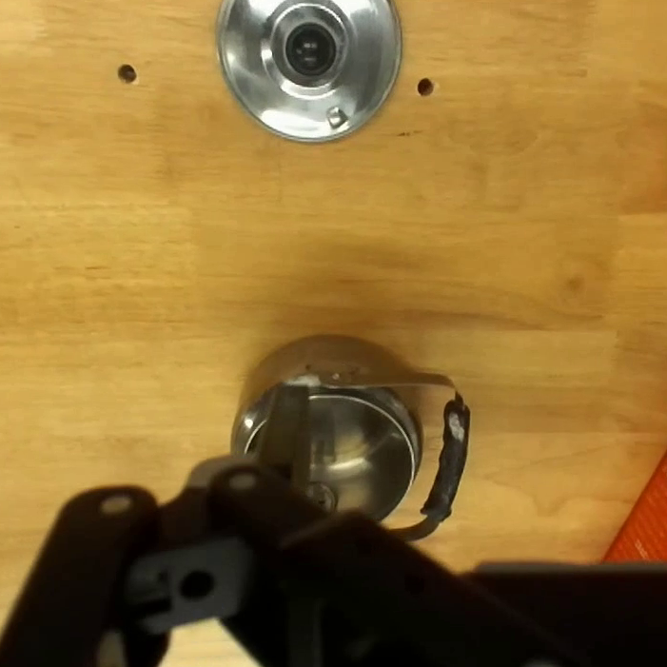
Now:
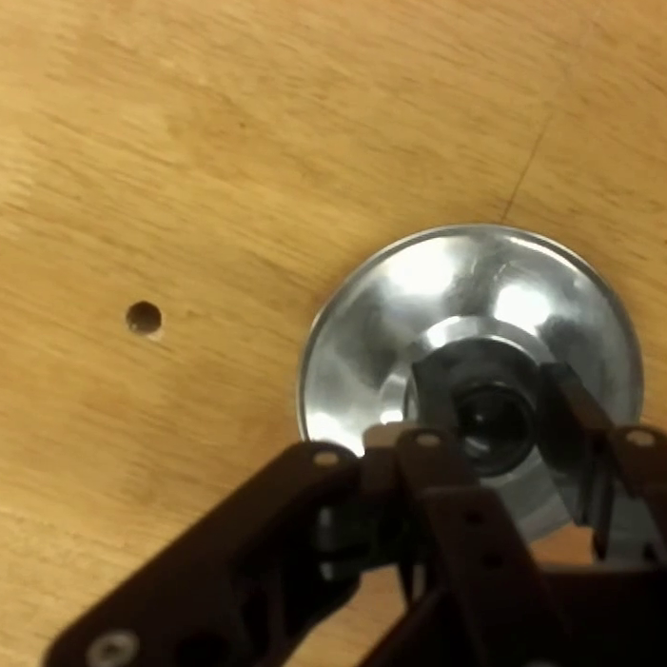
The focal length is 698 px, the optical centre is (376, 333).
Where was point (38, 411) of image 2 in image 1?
[98, 144]
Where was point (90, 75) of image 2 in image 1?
out of view
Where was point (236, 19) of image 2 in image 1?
out of view
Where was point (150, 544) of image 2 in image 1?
[181, 197]
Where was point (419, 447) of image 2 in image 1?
on the gripper
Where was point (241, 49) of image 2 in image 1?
out of view
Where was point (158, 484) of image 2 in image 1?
[171, 162]
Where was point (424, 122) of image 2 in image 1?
out of view
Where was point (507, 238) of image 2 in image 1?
out of view
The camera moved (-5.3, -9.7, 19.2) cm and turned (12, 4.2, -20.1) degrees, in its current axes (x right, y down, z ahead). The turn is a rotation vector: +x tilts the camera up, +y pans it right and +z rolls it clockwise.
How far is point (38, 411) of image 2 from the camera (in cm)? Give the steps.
Match in image 1: (98, 144)
Lens distortion: small
Corrected for the turn = (98, 144) rotated by (-12, -4.2, 20.1) degrees = (109, 199)
Disparity in y = 199 - 411 = -212 px
Pixels from centre = 199 - 333 = -134 px
Depth = (focal length * move down - pixels from centre * move ahead) / disparity = (698 * (-9.7) - (-134) * 19.2) / (-212) = (-6770.6 - (-2572.8)) / (-212) = -4197.8 / (-212) = 19.8 cm
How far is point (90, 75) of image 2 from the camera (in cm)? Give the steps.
Match in image 1: out of view, so can't triangulate
Depth by eye ≈ 17.3 cm
